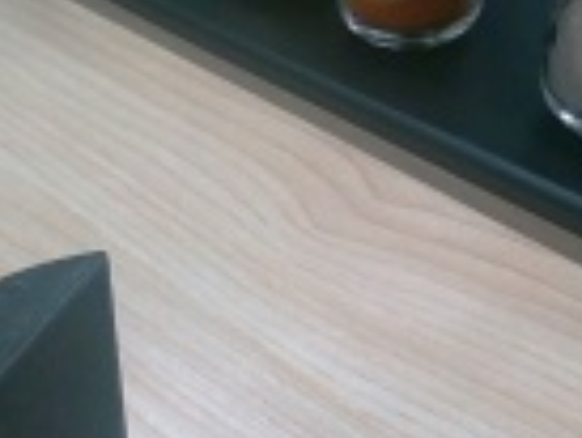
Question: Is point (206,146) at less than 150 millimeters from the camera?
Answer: No

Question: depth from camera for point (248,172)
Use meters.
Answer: 0.341 meters

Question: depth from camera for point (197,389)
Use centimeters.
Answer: 25.4 centimeters

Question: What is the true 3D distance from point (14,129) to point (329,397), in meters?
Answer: 0.189 meters

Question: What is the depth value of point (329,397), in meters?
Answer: 0.248 meters

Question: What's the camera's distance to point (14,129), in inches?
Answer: 14.7 inches

